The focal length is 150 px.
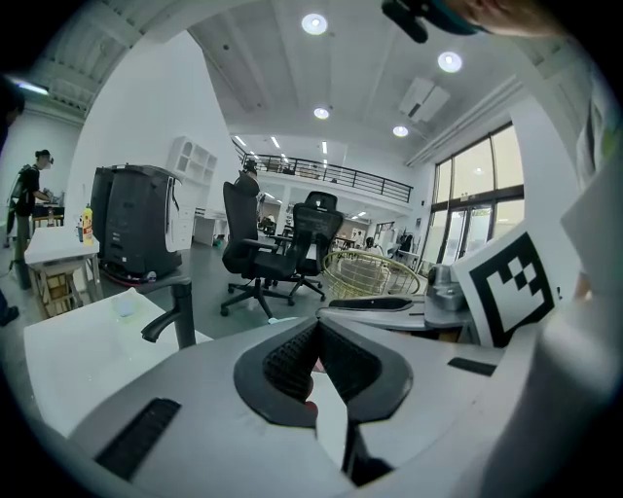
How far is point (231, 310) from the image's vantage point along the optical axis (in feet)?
3.44

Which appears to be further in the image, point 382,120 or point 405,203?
point 405,203

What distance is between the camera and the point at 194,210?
6.581ft

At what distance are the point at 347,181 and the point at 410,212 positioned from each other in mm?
2813

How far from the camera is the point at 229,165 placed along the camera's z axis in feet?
9.85

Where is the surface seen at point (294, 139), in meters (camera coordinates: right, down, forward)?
(-0.863, -4.818, 5.656)

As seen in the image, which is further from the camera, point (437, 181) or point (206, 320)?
point (437, 181)

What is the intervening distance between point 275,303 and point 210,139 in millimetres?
3247

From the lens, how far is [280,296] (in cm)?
132.7

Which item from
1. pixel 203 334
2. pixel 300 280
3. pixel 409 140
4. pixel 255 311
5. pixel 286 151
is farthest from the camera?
pixel 286 151

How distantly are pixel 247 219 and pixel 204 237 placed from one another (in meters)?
2.36

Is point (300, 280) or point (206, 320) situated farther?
point (300, 280)

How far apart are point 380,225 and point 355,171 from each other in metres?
2.57

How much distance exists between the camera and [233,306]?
110.8 centimetres

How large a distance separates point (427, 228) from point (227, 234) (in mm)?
6360

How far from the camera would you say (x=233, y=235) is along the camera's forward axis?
944 millimetres

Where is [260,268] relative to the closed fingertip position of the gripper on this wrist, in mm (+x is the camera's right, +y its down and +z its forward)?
(-370, 93, 848)

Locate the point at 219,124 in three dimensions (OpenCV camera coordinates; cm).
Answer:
(-195.5, -256.7, 218.9)

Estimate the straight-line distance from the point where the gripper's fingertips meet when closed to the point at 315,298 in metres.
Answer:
1.63

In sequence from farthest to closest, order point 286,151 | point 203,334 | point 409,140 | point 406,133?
point 286,151 > point 409,140 > point 406,133 > point 203,334

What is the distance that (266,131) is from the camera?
17.196ft

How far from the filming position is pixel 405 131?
3627mm

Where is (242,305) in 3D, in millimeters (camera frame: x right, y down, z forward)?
(-622, 514, 1166)

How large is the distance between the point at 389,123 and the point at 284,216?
5114mm

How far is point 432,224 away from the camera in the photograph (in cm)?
424.9

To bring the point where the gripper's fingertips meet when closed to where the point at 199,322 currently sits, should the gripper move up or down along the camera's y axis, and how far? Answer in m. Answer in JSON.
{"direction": "down", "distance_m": 0.466}

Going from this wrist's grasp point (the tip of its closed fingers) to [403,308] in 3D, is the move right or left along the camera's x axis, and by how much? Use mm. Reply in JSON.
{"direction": "right", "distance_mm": 71}
